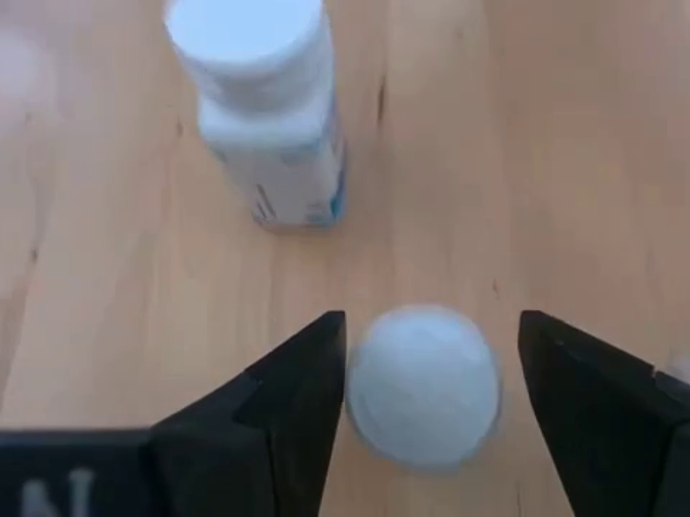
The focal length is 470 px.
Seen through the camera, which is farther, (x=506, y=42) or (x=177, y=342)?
(x=506, y=42)

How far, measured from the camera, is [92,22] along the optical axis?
23.6 centimetres

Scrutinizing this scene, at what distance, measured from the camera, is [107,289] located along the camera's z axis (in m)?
0.182

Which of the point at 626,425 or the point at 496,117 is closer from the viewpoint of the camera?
the point at 626,425

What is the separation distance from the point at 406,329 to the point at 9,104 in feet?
0.719

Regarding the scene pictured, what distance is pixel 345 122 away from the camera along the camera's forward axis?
20.1 cm

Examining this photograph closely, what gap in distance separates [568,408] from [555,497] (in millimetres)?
84

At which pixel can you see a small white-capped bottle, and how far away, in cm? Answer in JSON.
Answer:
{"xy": [421, 387], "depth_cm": 9.4}

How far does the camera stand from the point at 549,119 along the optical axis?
0.193m

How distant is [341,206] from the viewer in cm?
17.7

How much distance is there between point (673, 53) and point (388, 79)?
5.18 inches

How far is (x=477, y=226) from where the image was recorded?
0.178 metres

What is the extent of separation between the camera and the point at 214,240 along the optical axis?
7.33 inches

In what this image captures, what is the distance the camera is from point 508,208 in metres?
0.180

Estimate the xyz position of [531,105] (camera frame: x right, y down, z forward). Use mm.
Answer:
(81, -67, 196)

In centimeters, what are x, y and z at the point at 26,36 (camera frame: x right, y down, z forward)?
(-15.1, -10.6, 23.6)

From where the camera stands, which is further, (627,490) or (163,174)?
(163,174)

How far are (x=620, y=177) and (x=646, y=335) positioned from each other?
65 millimetres
